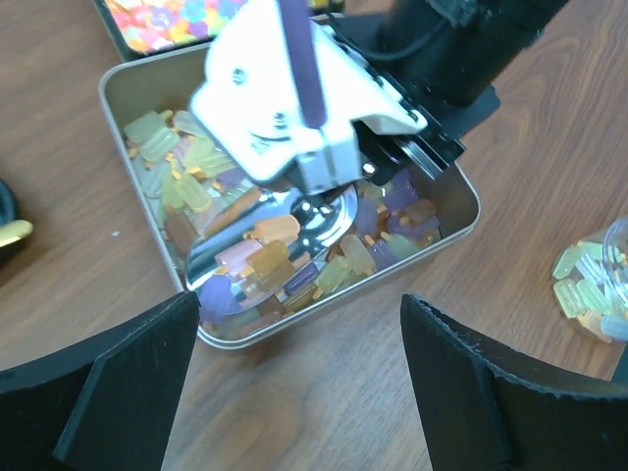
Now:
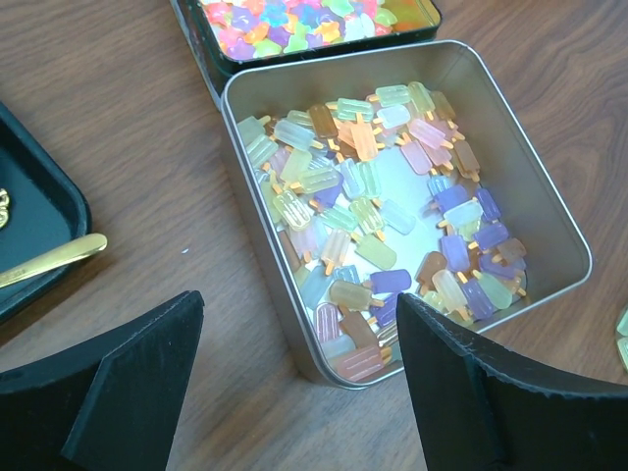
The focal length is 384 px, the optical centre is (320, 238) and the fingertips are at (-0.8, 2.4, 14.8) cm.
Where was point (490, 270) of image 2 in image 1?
[398, 231]
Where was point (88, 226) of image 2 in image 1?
[16, 215]
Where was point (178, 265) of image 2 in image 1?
[109, 247]
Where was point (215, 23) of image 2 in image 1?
[137, 24]
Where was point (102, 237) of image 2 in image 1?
[26, 223]
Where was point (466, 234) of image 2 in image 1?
[375, 198]
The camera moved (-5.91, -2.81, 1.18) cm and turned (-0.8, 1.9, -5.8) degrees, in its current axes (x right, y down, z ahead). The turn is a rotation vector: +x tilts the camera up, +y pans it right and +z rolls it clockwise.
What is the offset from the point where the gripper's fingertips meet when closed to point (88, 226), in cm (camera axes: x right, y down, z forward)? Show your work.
Match in image 1: (16, 215)
Lens distortion: small
With the camera's turn undone = (16, 215) rotated by (0.8, -1.9, 5.8) degrees = (-1, 177)
Parallax in x = -1 - 88 = -89 px
Pixels from centre = -1 - 320 = -321 px
Depth = (focal length * move right - pixels from centre * move ahead) / parallax = (384 * (-5.91) - (-321) * 1.18) / (-89) = (-2269.44 - (-378.78)) / (-89) = -1890.66 / (-89) = 21.2 cm
Right of the camera = (x - centre x) * depth / focal length = (88 - 320) * 21.2 / 384 = -12.8 cm
Down from the camera = (y - centre y) * depth / focal length = (226 - 238) * 21.2 / 384 = -0.7 cm
Offset = (right, down, depth) - fingertips = (-12.8, -0.7, 21.2) - (-0.8, 2.4, 14.8) = (-12.0, -3.1, 6.4) cm
Would closing now pinch that exact spot? no
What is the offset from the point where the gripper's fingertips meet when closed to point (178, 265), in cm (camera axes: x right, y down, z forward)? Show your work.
Match in image 1: (109, 247)
Lens distortion: small
With the camera's turn undone = (109, 247) rotated by (0.8, -1.9, 5.8) degrees = (93, 219)
Parallax in x = 93 - 178 = -85 px
Pixels from centre = 93 - 320 = -227 px
Depth = (focal length * move right - pixels from centre * move ahead) / parallax = (384 * (-5.91) - (-227) * 1.18) / (-85) = (-2269.44 - (-267.86)) / (-85) = -2001.58 / (-85) = 23.5 cm
Right of the camera = (x - centre x) * depth / focal length = (178 - 320) * 23.5 / 384 = -8.7 cm
Down from the camera = (y - centre y) * depth / focal length = (265 - 238) * 23.5 / 384 = 1.7 cm
Offset = (right, down, depth) - fingertips = (-8.7, 1.7, 23.5) - (-0.8, 2.4, 14.8) = (-7.9, -0.7, 8.7) cm
Would closing now pinch that exact spot? no
